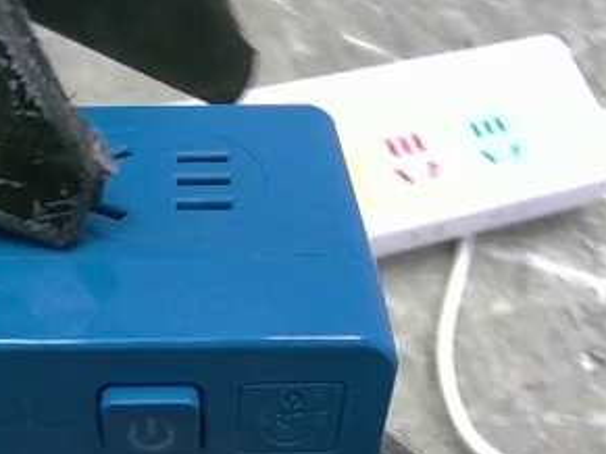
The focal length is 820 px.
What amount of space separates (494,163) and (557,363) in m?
0.09

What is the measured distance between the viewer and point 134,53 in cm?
18.6

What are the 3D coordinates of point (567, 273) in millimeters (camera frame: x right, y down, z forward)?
(122, 23, 404)

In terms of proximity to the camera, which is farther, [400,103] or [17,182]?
[400,103]

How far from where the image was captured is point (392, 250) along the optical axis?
1.190 feet

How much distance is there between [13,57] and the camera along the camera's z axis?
94 mm

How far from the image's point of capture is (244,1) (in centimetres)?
42.5

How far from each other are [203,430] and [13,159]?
0.134 ft

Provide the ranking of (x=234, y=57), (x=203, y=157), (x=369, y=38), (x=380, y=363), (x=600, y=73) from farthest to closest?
(x=600, y=73)
(x=369, y=38)
(x=234, y=57)
(x=203, y=157)
(x=380, y=363)

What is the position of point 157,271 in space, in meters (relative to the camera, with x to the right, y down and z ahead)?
(-0.018, 0.006, 0.102)

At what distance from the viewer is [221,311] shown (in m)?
0.10

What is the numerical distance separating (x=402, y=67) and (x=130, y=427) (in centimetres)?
31.2

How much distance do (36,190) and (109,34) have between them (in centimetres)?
9.4

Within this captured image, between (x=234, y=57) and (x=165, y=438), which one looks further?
(x=234, y=57)

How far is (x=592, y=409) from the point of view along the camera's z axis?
0.37 meters

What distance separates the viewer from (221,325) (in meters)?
0.10

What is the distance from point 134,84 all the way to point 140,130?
0.26 metres

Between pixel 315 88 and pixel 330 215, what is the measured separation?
26.0cm

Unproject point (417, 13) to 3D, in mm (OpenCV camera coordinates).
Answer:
(58, -110, 455)

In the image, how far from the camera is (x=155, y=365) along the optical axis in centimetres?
9.3

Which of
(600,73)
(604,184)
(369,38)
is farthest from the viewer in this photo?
(600,73)

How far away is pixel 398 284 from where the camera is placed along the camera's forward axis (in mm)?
373

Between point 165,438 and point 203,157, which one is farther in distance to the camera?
point 203,157
